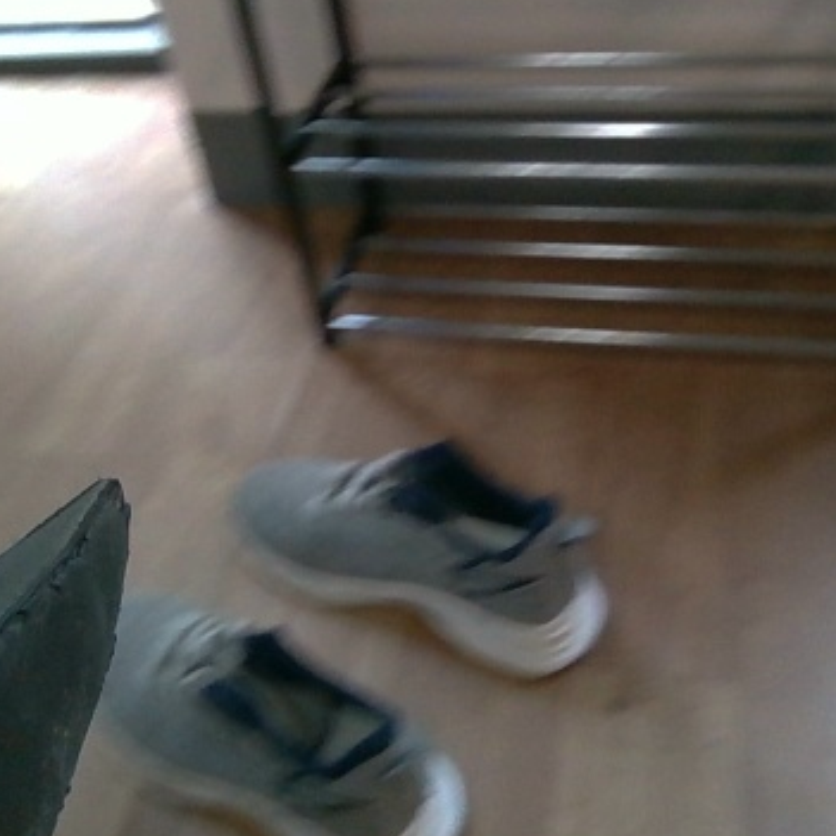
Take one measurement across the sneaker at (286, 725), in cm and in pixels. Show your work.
Real span ~ 9.1 cm
Opposite edges: (236, 814), (318, 672)
Apparent span = sqrt((318 - 236)**2 + (814 - 672)**2) = 164 px
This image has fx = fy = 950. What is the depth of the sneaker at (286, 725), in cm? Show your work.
Distance = focal length * real span / apparent span = 950 * 9.1 / 164 = 52.7 cm
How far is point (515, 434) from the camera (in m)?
0.764
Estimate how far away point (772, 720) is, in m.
0.577
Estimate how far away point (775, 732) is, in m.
0.571
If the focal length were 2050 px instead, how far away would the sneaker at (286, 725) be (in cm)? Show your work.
Distance = focal length * real span / apparent span = 2050 * 9.1 / 164 = 113.8 cm
